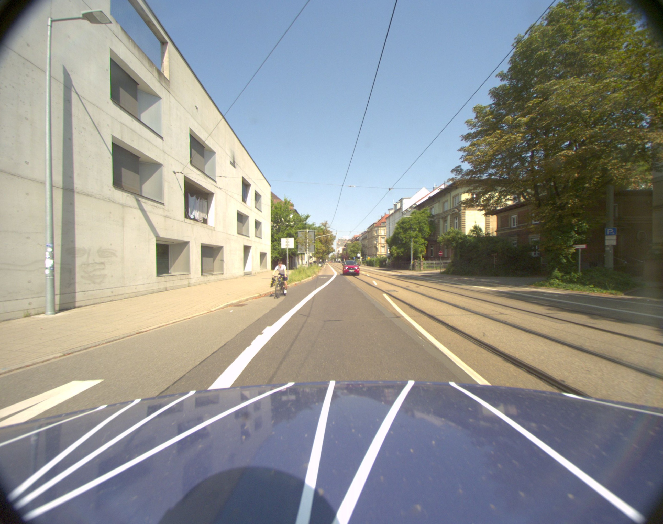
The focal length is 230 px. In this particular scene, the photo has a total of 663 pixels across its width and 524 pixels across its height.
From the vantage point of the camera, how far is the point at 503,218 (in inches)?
1064

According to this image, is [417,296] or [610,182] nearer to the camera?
[417,296]

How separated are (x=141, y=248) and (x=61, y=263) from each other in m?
3.12

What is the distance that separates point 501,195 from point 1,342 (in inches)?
902

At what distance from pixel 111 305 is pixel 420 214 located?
39950 mm

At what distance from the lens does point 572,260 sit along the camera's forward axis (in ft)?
43.6

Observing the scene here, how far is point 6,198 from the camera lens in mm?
5988

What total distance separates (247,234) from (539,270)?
2741cm

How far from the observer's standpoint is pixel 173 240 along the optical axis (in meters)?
12.3

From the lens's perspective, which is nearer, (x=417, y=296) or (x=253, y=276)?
(x=417, y=296)

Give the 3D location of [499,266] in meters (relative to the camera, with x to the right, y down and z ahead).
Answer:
(15.81, 0.22, 22.07)

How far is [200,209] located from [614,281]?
24.1 meters

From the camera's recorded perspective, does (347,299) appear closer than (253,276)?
Yes

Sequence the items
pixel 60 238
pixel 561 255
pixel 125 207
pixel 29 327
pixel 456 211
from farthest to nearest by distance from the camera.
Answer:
pixel 456 211
pixel 561 255
pixel 125 207
pixel 60 238
pixel 29 327

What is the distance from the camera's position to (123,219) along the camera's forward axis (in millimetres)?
9417

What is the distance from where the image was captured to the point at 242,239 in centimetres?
2216

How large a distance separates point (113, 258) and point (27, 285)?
8.79ft

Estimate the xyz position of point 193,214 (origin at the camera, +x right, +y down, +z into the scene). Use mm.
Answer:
(-8995, -3222, 15010)

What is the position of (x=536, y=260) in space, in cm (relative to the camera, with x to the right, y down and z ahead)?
(1824, -36, 2084)

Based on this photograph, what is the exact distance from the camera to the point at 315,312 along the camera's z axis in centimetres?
781

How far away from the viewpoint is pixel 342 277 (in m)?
21.1

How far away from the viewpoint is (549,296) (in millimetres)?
10322

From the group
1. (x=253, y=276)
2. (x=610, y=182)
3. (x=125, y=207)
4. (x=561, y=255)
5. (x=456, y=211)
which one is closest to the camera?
(x=125, y=207)
